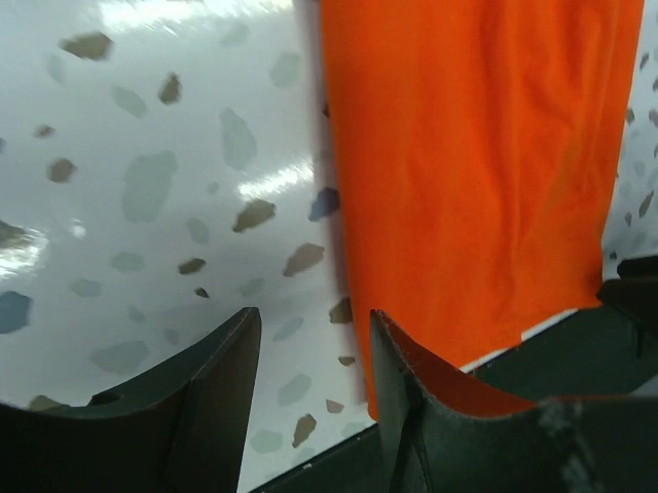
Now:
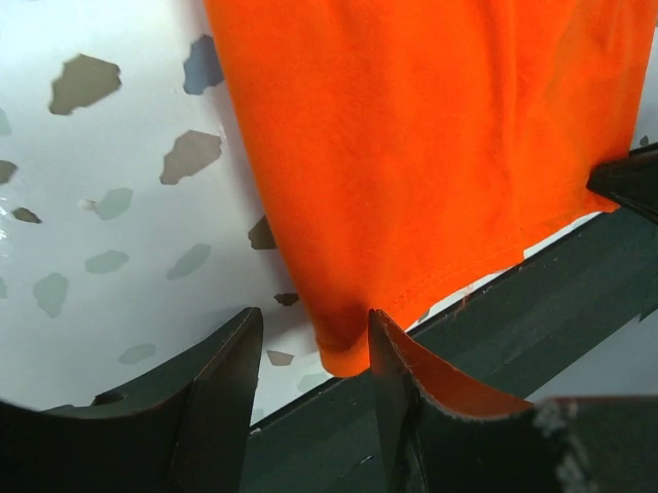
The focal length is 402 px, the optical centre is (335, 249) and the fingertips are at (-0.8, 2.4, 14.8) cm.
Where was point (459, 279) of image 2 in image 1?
[472, 353]
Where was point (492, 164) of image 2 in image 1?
[500, 272]
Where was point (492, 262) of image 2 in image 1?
[498, 341]
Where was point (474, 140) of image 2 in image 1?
[488, 253]
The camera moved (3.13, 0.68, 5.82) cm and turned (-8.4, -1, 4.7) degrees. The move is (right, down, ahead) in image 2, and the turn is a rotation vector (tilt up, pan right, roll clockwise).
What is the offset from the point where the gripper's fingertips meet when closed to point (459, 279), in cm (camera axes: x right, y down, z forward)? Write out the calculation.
Same point in image 1: (472, 353)
Lens distortion: small
Corrected for the turn = (472, 353) rotated by (8.4, 1, -4.7) degrees = (482, 281)
Parallax in x = 482 - 459 = 23 px
Pixels from centre = 482 - 335 = 147 px
Depth = (focal length × move right - pixels from centre × move ahead) / parallax = (402 × 3.13 - 147 × 5.82) / 23 = (1258.26 - 855.54) / 23 = 402.72 / 23 = 17.5 cm
Right of the camera = (x - centre x) × depth / focal length = (459 - 335) × 17.5 / 402 = 5.4 cm
Down from the camera = (y - centre y) × depth / focal length = (279 - 249) × 17.5 / 402 = 1.3 cm
From the fingertips = (right, down, depth) - fingertips = (5.4, 1.3, 17.5) - (-0.8, 2.4, 14.8) = (6.2, -1.1, 2.7) cm
Would closing now pinch that exact spot? no
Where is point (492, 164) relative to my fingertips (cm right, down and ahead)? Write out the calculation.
Same point in image 1: (500, 272)
Lens distortion: small
Corrected for the turn = (500, 272) rotated by (8.4, 1, -4.7) degrees = (508, 199)
Parallax in y = 199 - 164 = 35 px
Pixels from centre = 199 - 249 = -50 px
Depth = (focal length × move down - pixels from centre × move ahead) / parallax = (402 × 0.68 - (-50) × 5.82) / 35 = (273.36 - (-291)) / 35 = 564.36 / 35 = 16.1 cm
Right of the camera = (x - centre x) × depth / focal length = (492 - 335) × 16.1 / 402 = 6.3 cm
Down from the camera = (y - centre y) × depth / focal length = (164 - 249) × 16.1 / 402 = -3.4 cm
From the fingertips = (right, down, depth) - fingertips = (6.3, -3.4, 16.1) - (-0.8, 2.4, 14.8) = (7.1, -5.8, 1.3) cm
Would closing now pinch that exact spot? no
